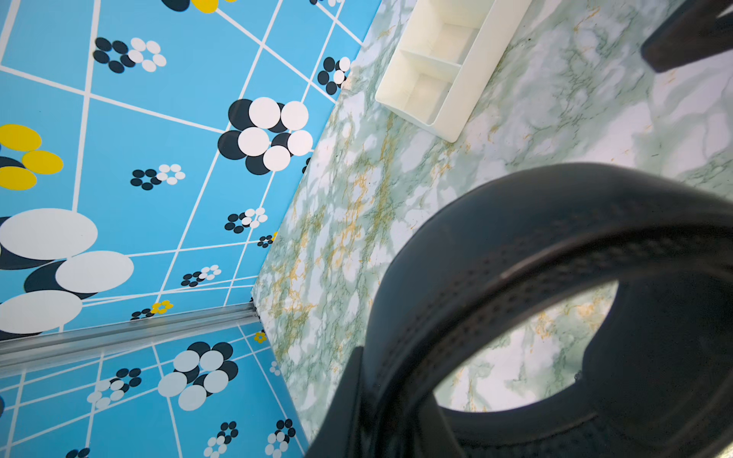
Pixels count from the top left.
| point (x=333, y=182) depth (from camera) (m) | 0.516 |
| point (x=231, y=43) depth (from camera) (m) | 0.404 |
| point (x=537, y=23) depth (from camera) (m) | 0.309 |
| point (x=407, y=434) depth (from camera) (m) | 0.058 |
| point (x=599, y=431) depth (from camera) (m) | 0.102 |
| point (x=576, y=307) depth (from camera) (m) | 0.262 |
